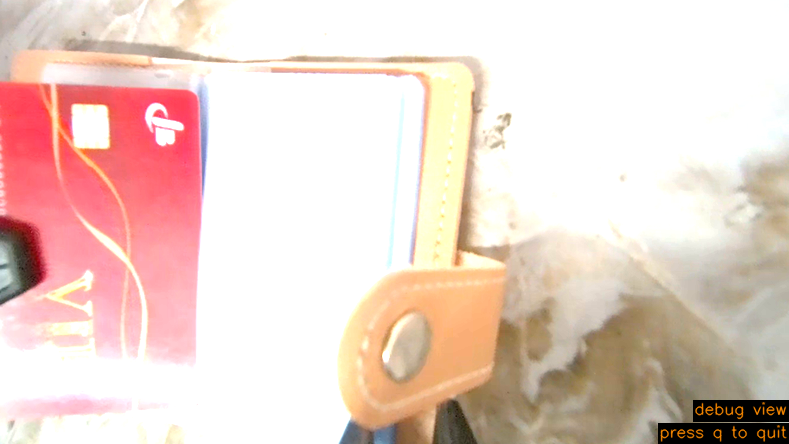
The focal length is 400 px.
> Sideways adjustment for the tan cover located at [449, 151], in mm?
Maybe 9 mm to the right.
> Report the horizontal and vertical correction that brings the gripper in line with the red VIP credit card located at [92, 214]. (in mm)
Shift 89 mm to the left and 34 mm up.
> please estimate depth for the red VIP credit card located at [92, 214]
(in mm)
I'd estimate 111 mm.
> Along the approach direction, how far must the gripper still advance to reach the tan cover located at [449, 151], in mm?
25 mm.
